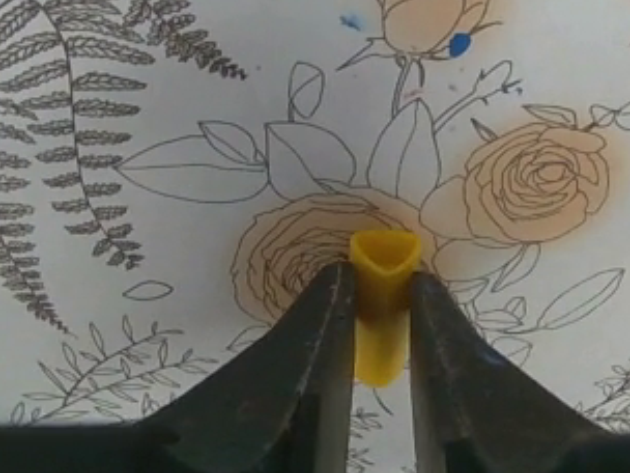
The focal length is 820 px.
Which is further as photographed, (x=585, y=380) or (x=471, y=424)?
(x=585, y=380)

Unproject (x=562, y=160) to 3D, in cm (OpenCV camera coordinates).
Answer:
(4.3, -1.3, 13.9)

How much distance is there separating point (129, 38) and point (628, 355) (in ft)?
0.386

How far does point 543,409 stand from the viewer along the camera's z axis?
0.082 meters

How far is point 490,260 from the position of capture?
153 mm

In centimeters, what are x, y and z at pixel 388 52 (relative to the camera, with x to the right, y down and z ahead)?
(1.2, -2.9, 12.7)

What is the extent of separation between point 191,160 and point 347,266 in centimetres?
3.3

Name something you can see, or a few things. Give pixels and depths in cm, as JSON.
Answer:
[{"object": "small yellow pen cap", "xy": [382, 289], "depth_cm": 14.5}]

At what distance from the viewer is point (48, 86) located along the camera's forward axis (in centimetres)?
13.2

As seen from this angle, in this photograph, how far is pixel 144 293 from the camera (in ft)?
0.522

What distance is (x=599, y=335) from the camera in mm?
164

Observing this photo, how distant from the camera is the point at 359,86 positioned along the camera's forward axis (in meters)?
0.131

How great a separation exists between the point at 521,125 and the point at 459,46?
1.9 centimetres

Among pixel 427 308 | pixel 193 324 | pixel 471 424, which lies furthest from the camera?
pixel 193 324

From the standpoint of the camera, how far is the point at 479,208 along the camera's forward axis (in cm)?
14.5

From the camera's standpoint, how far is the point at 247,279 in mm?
156

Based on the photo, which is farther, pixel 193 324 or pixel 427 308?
pixel 193 324
